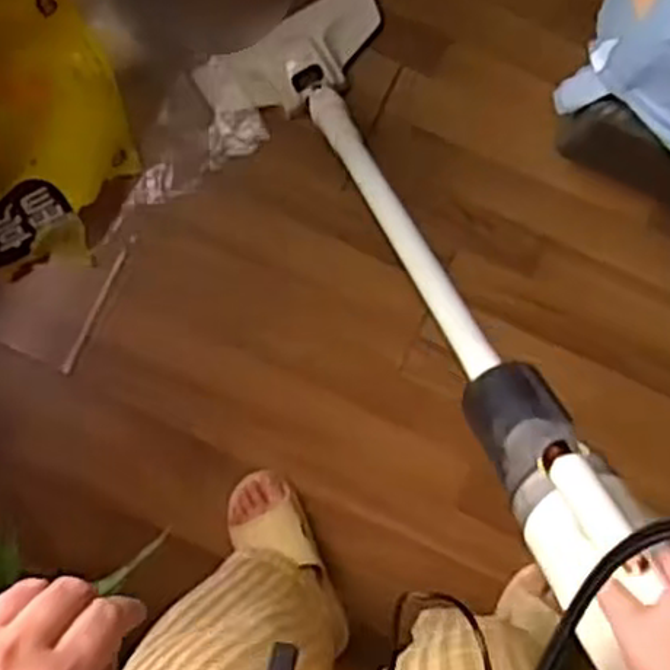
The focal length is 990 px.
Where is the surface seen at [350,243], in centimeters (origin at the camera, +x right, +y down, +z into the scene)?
(1.9, -12.5, 134.9)

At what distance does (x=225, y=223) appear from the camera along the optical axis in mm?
1355

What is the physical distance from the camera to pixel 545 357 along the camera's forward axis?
1.48m

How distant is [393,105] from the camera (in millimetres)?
1340

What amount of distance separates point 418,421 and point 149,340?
385 millimetres

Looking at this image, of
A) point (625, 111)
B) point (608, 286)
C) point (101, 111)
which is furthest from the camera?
point (608, 286)

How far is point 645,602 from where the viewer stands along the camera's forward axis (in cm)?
62.0

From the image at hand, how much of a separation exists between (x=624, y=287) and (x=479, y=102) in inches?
13.38

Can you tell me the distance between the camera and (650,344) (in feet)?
4.81

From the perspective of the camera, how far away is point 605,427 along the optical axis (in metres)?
1.51

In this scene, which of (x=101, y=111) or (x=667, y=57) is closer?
(x=667, y=57)

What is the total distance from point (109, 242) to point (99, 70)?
22.9 cm

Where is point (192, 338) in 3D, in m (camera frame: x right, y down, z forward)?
(-0.199, 0.004, 1.378)

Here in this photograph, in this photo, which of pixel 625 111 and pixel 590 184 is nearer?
pixel 625 111

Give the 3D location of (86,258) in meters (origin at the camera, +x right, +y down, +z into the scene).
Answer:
(-0.337, -0.104, 1.328)

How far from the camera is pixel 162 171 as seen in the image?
52.30 inches

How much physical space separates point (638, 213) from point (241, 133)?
55.9 cm

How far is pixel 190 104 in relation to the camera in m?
1.31

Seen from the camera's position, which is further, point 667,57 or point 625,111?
point 625,111

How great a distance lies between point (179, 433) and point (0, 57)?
557 millimetres

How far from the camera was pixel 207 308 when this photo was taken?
137.6 centimetres

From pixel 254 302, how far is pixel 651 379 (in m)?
0.59

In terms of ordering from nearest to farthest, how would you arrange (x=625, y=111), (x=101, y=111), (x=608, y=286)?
1. (x=625, y=111)
2. (x=101, y=111)
3. (x=608, y=286)
